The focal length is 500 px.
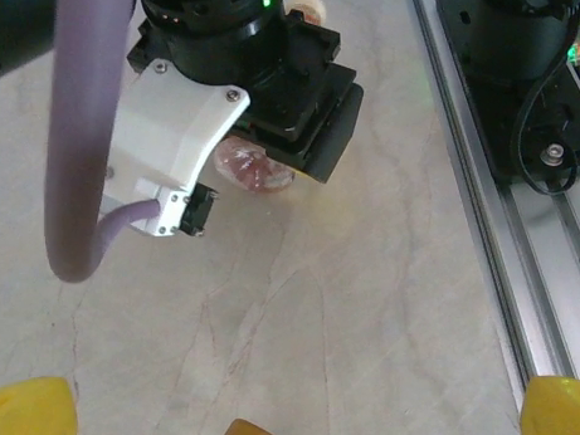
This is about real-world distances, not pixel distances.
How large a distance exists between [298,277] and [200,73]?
13.6 cm

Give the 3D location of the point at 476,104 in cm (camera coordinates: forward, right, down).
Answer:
(33.6, 12.8, -7.7)

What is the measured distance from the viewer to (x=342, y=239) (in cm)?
30.4

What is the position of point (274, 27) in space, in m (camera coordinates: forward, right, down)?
(0.208, -0.006, -0.081)

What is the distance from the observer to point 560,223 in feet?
0.943

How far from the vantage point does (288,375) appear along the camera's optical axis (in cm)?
26.5

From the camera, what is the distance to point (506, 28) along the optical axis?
0.299 metres

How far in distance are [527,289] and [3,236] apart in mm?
344

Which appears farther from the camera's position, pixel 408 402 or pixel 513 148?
pixel 513 148

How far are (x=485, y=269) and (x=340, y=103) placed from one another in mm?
125

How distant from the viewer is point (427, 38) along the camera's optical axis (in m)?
0.398

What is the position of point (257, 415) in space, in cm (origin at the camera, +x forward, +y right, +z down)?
(25.6, -1.7, 10.3)

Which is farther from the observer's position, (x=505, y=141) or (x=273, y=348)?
(x=505, y=141)

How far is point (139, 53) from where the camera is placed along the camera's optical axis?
0.243 meters

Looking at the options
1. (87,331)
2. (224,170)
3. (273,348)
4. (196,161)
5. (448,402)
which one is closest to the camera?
(196,161)

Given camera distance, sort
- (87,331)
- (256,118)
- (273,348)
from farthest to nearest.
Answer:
(87,331) > (273,348) > (256,118)

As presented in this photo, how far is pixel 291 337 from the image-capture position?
27.6cm

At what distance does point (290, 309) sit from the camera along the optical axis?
285 millimetres

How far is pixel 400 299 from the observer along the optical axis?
0.911 feet

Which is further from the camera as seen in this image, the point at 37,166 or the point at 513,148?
the point at 37,166

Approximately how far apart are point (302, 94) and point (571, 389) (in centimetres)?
17.1

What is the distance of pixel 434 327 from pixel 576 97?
18.7 centimetres

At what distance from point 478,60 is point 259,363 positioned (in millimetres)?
248
